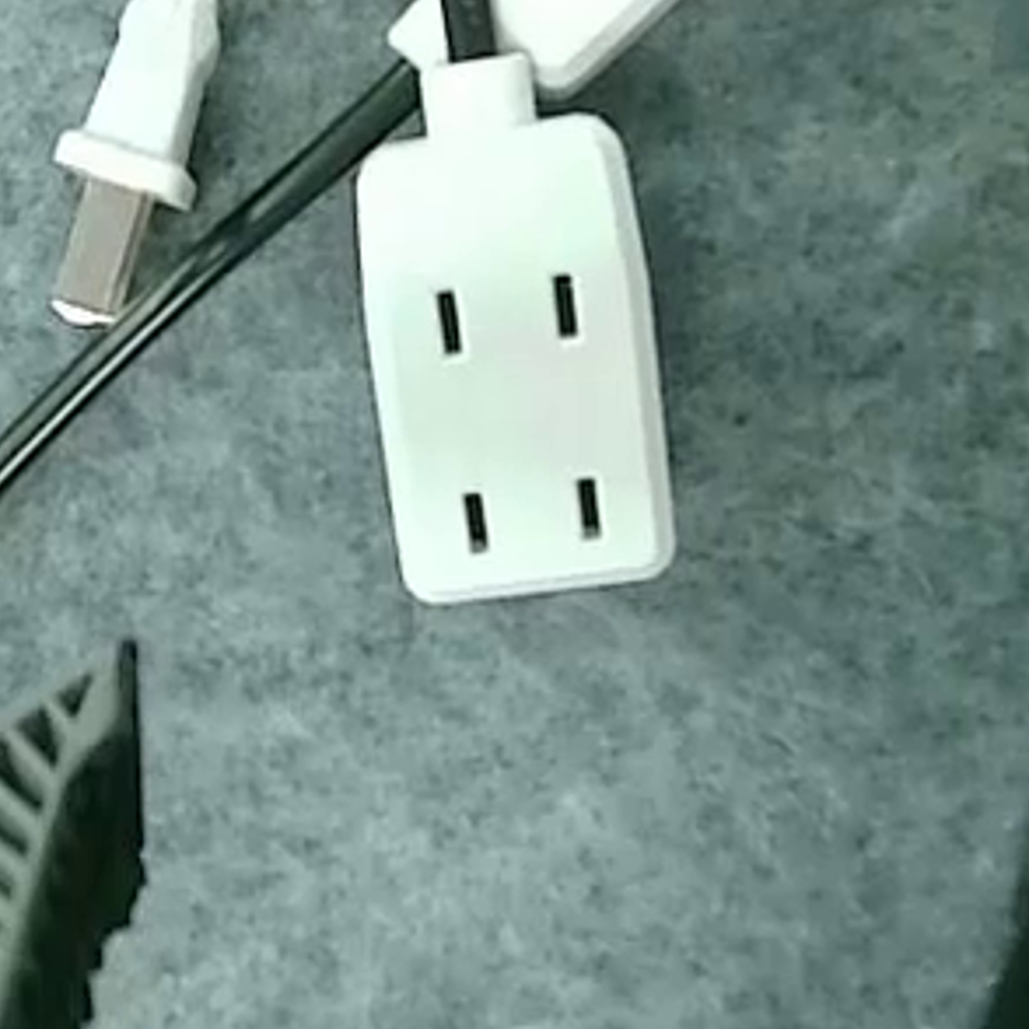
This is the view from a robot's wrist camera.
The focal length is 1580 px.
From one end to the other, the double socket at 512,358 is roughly 2 in.
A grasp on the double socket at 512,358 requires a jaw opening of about 1 in.
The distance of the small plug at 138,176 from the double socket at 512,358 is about 2 in.
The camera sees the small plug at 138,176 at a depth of 7 in.
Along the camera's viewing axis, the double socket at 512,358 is 6 in out.
